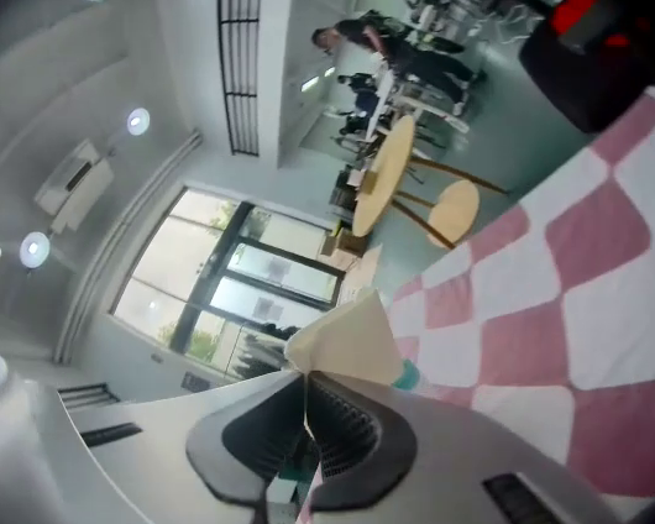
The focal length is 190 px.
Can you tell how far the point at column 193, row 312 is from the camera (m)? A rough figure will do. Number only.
2.8

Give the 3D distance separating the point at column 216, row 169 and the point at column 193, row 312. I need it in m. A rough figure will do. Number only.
3.5

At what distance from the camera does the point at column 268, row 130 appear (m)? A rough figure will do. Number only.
3.6

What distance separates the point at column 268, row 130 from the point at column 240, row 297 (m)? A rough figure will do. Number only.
3.6

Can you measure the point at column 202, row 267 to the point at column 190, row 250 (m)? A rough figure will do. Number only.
0.5

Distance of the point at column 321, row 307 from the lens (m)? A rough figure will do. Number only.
3.5

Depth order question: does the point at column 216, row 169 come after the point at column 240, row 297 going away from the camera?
Yes

